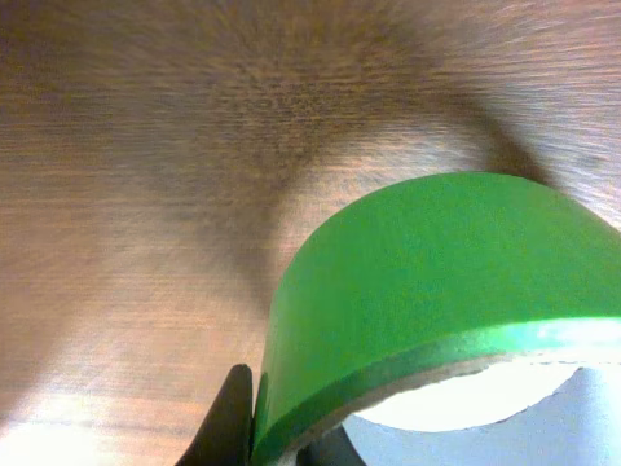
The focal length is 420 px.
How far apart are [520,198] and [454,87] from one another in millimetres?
33

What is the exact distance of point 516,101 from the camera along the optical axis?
0.102 metres

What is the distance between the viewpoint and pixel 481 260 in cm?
6.6

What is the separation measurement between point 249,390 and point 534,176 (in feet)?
0.285

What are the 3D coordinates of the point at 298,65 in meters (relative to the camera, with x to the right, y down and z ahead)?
(-0.003, -0.039, 0.099)

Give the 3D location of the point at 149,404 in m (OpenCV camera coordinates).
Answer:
(-0.059, 0.062, 0.148)

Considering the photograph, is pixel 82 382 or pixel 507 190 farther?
pixel 82 382

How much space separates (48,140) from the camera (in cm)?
10.6

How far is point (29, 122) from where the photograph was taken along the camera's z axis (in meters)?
0.104

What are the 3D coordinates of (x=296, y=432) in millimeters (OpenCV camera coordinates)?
(-2, 29, 62)

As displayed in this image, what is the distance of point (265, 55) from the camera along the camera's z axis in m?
0.098

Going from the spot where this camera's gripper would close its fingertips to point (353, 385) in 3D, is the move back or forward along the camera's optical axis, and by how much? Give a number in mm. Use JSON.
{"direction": "back", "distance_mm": 37}

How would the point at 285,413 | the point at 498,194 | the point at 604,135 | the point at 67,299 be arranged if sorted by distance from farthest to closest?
the point at 67,299 → the point at 604,135 → the point at 498,194 → the point at 285,413

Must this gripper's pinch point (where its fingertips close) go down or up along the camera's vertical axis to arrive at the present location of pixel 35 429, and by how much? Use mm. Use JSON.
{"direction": "down", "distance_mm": 42}

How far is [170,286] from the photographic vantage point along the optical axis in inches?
4.95

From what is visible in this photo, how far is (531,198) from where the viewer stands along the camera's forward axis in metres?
0.084

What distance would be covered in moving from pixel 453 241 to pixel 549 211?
0.073ft

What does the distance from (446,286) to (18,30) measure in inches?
4.37

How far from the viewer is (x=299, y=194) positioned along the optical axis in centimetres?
11.3

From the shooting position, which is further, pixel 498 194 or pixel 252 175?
pixel 252 175

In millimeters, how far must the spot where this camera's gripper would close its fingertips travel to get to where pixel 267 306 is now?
36

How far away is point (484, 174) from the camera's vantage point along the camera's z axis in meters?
0.092

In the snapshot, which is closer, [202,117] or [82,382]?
[202,117]

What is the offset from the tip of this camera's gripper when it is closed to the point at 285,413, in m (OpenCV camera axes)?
(0.005, -0.008, -0.032)

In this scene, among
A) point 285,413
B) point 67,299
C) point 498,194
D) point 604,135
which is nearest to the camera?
point 285,413

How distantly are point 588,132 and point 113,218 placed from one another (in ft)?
0.409

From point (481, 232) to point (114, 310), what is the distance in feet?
0.363
